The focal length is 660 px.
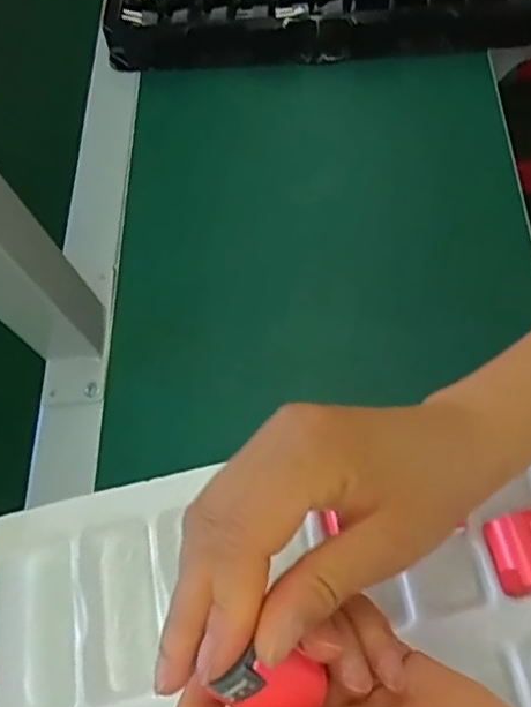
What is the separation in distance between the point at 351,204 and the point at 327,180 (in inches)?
1.13

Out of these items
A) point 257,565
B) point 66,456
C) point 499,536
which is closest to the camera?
point 257,565

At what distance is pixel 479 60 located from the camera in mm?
522

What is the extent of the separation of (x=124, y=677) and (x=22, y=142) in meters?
0.485

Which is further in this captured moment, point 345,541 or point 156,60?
point 156,60

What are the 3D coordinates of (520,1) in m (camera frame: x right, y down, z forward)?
(0.199, -0.277, 0.482)

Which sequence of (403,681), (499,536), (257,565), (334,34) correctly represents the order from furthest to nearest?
(334,34) > (499,536) > (403,681) > (257,565)

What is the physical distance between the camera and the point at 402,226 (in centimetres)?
53.8

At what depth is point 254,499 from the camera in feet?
0.728

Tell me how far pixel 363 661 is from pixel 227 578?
0.227ft

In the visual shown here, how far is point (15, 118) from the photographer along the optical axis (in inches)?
25.72

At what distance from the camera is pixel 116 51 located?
0.571 m

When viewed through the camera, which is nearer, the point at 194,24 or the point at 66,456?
the point at 66,456

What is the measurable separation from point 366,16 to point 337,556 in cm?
45.5

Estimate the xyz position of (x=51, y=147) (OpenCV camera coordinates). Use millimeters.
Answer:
(-199, -195, 639)

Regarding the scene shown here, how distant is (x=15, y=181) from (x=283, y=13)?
0.955ft

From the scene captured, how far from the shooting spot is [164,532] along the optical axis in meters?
0.386

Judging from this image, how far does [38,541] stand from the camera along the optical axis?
0.402 meters

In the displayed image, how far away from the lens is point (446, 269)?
54.7cm

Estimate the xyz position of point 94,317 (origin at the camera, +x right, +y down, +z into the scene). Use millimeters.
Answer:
(-109, -24, 440)

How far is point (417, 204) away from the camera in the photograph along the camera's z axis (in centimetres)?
51.9

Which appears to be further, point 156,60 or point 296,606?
point 156,60

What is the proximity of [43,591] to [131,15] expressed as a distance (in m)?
0.454
